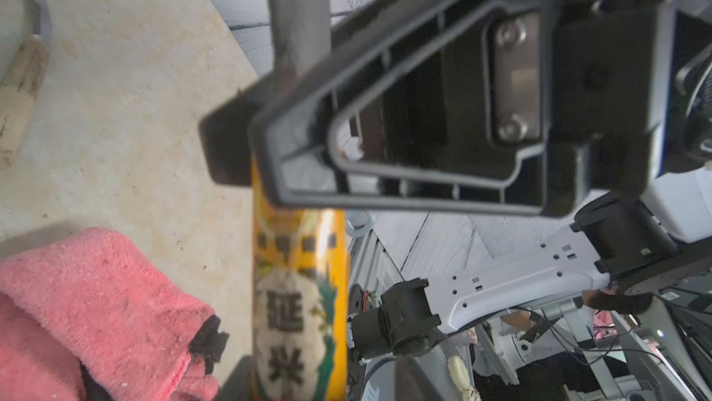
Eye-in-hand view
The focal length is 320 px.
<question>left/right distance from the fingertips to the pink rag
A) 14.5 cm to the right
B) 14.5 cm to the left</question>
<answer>B</answer>
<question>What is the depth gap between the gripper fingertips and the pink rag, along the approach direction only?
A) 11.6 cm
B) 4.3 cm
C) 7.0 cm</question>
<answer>C</answer>
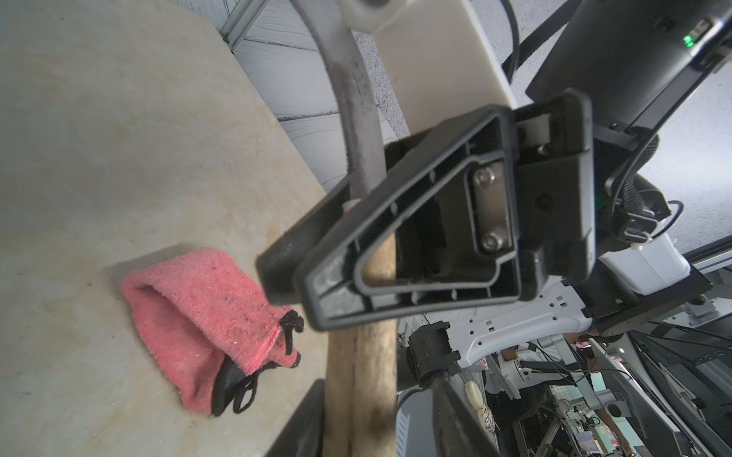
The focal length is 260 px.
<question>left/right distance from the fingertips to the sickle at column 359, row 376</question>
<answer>0.4 cm to the left.</answer>
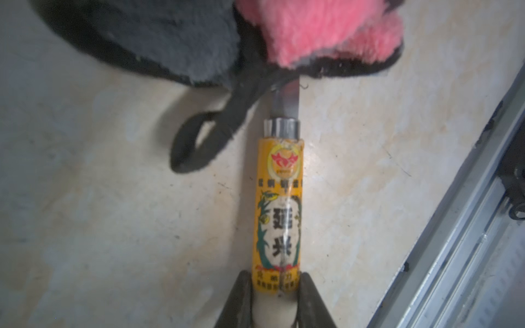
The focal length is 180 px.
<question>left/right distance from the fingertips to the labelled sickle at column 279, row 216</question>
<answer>0.5 cm to the right.</answer>
